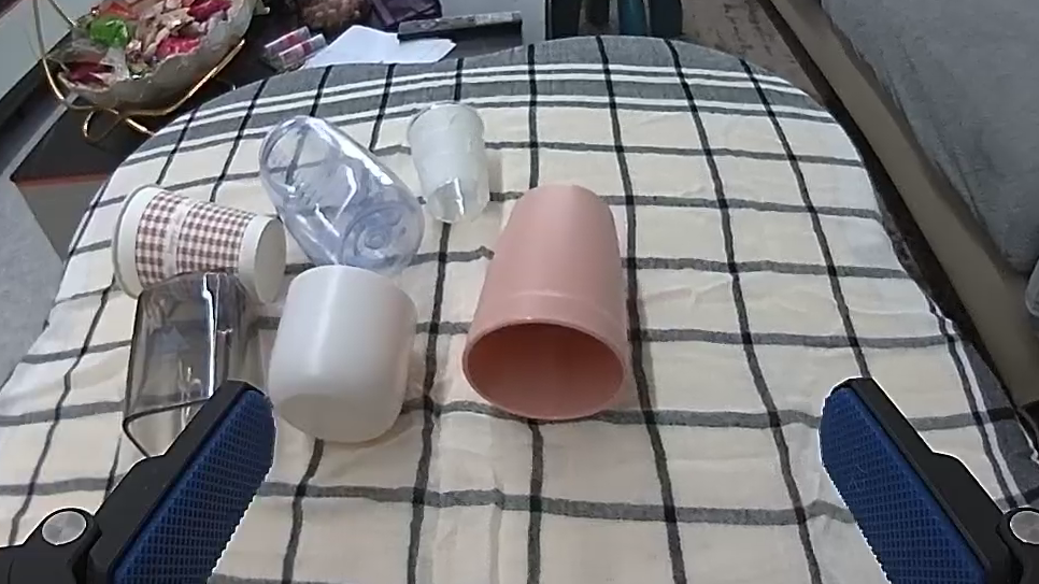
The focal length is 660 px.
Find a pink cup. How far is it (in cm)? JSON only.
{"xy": [551, 308], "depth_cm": 27.1}
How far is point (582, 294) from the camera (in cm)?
28.2
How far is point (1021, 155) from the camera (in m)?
0.595
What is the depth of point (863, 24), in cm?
94.2
